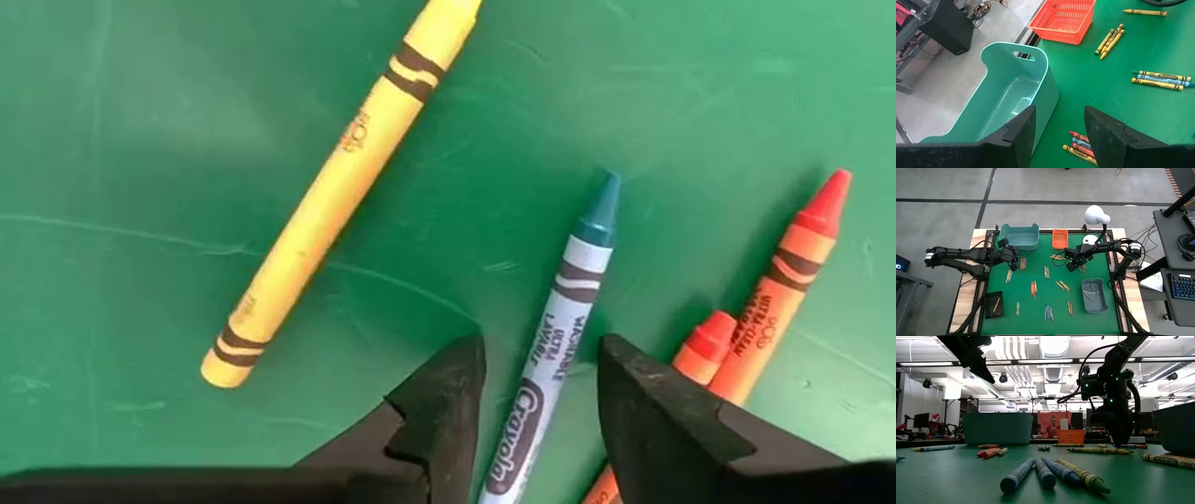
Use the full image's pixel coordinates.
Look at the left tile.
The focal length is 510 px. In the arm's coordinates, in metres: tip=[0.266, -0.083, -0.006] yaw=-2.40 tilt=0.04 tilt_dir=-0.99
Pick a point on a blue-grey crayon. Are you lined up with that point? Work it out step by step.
Blue-grey crayon: pixel (560, 317)
Going straight down, the gripper lands at: (546, 362)
Gap right in the image ~ 0.002 m
Gap up in the image ~ 0.011 m
Image right, in the arm's axes = (cos(yaw), sin(yaw)) = (cos(-2.40), sin(-2.40)) = (-0.737, -0.675)
Image up, in the arm's axes = (-sin(yaw), cos(yaw)) = (0.675, -0.737)
Move = gap right * image right + gap up * image up = 0.002 * (-0.737, -0.675) + 0.011 * (0.675, -0.737) = (0.006, -0.009) m
Goal = tip + move = (0.266, -0.083) + (0.006, -0.009) = (0.272, -0.092) m
Distance to move = sqrt(0.006**2 + (-0.009)**2) = 0.011 m
Lined up (within 0.02 m)? 0.011 < 0.02, so yes
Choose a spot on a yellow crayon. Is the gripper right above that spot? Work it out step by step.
Yellow crayon: pixel (339, 183)
Going straight down, the gripper lands at: (546, 362)
Gap right in the image ~ -0.038 m
Gap up in the image ~ 0.039 m
Image right, in the arm's axes = (cos(yaw), sin(yaw)) = (cos(-2.40), sin(-2.40)) = (-0.737, -0.675)
Image up, in the arm's axes = (-sin(yaw), cos(yaw)) = (0.675, -0.737)
Move = gap right * image right + gap up * image up = -0.038 * (-0.737, -0.675) + 0.039 * (0.675, -0.737) = (0.054, -0.003) m
Goal = tip + move = (0.266, -0.083) + (0.054, -0.003) = (0.320, -0.086) m
Distance to move = sqrt(0.054**2 + (-0.003)**2) = 0.054 m
Lined up (within 0.02 m)? 0.054 >= 0.02, so no
